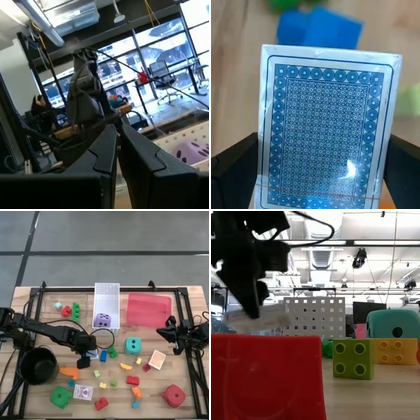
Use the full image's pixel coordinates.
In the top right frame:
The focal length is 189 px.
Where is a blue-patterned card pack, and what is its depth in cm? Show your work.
Location: (326, 136)
Edges: (258, 126), (390, 133)
Apparent size = √((390 − 258)² + (133 − 126)²) = 132 px
Actual size ≈ 6.2 cm
Distance from the camera = focal length × actual size / apparent size = 189 × 6.2 / 132 = 8.9 cm
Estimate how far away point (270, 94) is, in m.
0.088
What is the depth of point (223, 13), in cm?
15.2
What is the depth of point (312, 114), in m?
0.088
